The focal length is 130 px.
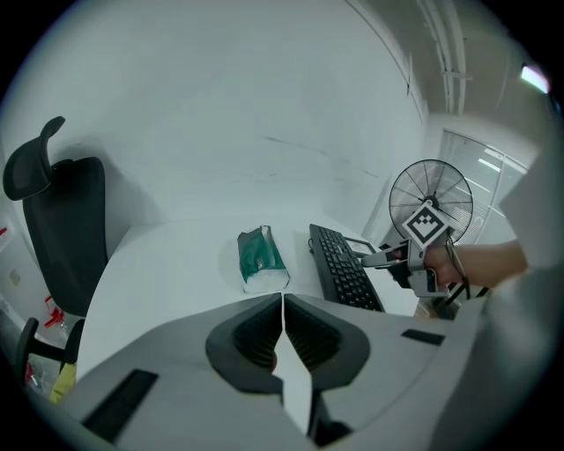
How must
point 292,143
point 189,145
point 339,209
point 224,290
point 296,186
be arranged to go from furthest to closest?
point 339,209, point 296,186, point 292,143, point 189,145, point 224,290

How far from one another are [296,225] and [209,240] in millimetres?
342

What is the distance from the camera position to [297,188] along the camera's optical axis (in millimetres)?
591

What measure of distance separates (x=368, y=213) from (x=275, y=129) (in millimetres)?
1084

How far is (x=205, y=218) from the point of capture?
45.4 centimetres

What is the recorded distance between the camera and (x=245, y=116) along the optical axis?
34.6 centimetres

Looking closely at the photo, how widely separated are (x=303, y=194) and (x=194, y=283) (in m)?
0.554

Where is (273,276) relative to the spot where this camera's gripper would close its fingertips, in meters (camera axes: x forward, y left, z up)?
(0.121, 0.022, -0.037)

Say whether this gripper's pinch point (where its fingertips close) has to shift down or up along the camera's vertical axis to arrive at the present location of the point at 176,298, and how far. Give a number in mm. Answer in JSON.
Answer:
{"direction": "down", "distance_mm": 91}

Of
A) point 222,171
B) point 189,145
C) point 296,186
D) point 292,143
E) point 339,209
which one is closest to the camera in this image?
point 189,145

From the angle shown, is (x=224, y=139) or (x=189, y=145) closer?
(x=189, y=145)

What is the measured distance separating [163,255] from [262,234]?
0.893 feet

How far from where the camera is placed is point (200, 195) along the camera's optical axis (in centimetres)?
40.6

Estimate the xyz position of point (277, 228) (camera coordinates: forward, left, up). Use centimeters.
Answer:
(50.9, 1.6, -1.0)

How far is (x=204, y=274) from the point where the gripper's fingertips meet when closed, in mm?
255

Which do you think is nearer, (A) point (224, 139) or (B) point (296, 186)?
(A) point (224, 139)

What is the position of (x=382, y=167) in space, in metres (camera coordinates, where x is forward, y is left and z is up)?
(0.866, -0.816, 0.469)

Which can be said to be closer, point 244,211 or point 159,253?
point 159,253

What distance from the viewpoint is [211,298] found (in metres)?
0.231

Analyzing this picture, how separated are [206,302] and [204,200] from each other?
336mm

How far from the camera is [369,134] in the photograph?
0.628 meters

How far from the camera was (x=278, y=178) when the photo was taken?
0.520m

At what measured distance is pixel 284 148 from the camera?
46.5cm

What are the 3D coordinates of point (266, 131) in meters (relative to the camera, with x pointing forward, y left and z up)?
(0.403, 0.051, 0.328)

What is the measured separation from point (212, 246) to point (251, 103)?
0.462 meters

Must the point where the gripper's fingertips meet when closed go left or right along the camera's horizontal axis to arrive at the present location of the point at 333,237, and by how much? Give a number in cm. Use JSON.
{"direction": "right", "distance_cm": 16.0}

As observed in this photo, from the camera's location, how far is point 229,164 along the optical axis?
0.404 m
